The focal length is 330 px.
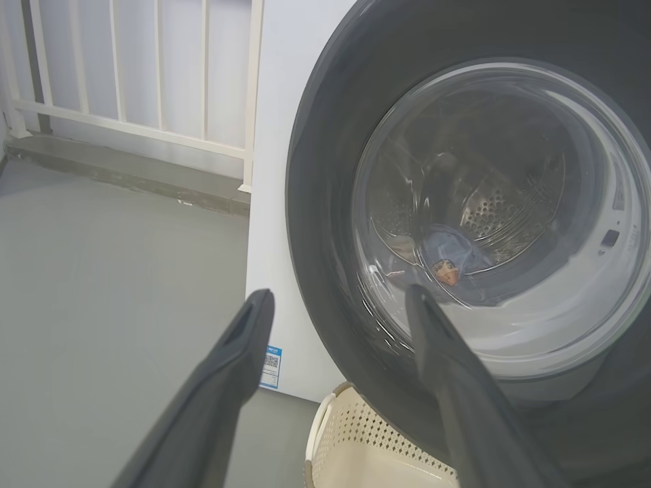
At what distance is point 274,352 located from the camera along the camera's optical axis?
1.952ft

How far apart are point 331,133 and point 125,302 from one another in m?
0.704

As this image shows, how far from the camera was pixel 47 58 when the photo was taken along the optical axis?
110.9cm

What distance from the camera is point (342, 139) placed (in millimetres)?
392

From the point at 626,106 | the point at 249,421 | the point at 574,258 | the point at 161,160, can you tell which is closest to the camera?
the point at 626,106

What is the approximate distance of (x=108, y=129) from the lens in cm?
124.6

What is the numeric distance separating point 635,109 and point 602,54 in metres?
0.067

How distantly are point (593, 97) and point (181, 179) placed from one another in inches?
47.10

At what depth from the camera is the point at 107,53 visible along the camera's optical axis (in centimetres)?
106.1

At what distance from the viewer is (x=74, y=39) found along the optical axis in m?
1.045

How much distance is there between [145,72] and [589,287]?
1.302 m

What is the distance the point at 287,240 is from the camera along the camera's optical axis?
0.489 m

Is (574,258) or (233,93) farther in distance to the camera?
(233,93)

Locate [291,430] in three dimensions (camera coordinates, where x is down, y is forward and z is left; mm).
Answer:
(338, 605, 60)

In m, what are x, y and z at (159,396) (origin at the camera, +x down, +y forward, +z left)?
(0.280, 0.622, 0.302)

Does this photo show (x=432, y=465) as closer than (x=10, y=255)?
Yes

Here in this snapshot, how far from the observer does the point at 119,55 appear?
1061 millimetres

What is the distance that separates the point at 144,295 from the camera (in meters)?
0.848

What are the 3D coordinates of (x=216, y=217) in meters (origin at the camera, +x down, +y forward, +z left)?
(-0.093, 1.205, 0.387)

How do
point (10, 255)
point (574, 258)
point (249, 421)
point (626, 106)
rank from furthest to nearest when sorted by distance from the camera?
point (10, 255) > point (249, 421) > point (574, 258) > point (626, 106)

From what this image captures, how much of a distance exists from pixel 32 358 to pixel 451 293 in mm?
789

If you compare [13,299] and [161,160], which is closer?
[13,299]

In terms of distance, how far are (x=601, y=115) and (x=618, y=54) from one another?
2.57 inches
